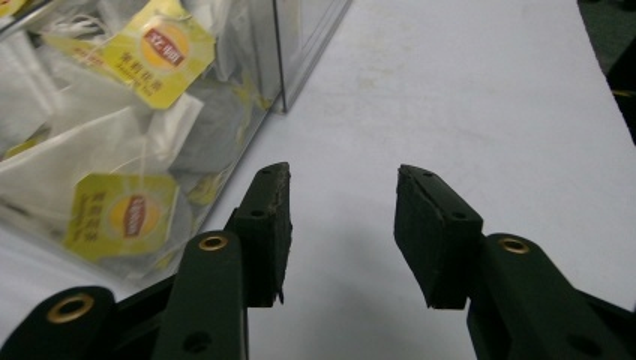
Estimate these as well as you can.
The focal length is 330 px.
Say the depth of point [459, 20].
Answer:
about 0.250 m
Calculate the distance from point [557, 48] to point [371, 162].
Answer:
about 0.175 m
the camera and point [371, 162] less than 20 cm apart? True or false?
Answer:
true
